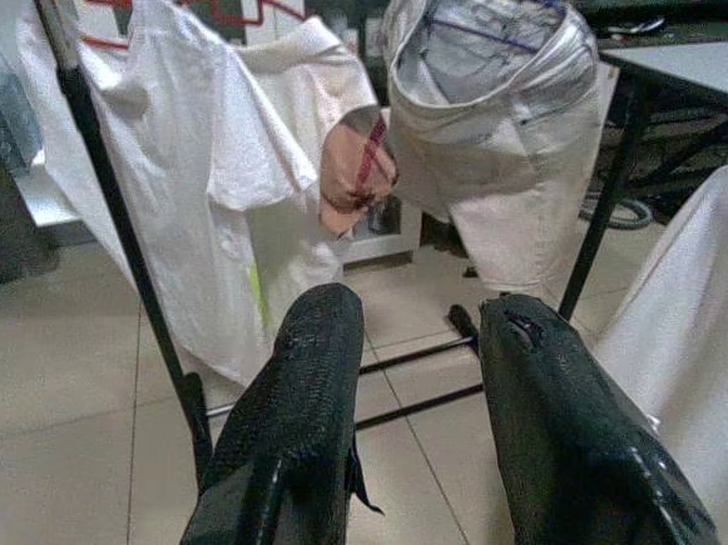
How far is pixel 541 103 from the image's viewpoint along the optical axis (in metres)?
0.706

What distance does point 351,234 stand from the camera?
71.6 centimetres

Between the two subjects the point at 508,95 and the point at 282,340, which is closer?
the point at 282,340

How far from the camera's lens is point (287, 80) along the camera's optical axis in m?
0.625

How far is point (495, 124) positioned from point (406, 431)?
62.9cm

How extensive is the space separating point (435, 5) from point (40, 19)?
536 millimetres

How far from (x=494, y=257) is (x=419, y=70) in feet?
1.117

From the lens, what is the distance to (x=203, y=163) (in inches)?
23.87

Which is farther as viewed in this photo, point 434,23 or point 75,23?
point 434,23

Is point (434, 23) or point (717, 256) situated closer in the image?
point (717, 256)

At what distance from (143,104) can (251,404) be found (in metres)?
0.633

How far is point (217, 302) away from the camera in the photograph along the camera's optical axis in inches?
29.04

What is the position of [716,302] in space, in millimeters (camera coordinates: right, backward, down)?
(267, -373, 23)

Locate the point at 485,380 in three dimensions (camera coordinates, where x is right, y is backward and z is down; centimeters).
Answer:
(2.4, -9.8, 2.1)

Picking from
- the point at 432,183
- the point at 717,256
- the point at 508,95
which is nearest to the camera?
the point at 717,256

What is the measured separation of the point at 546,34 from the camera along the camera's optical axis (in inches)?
27.66

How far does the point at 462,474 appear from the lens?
961 millimetres

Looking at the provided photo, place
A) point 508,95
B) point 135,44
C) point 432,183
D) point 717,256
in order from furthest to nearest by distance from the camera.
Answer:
point 432,183 > point 508,95 > point 135,44 > point 717,256

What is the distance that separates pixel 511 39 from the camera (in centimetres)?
74.5

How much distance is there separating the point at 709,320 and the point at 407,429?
742mm

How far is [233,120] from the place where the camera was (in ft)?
1.838

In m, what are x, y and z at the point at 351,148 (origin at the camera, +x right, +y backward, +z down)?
(-0.014, -0.615, -0.150)

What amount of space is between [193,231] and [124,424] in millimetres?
589
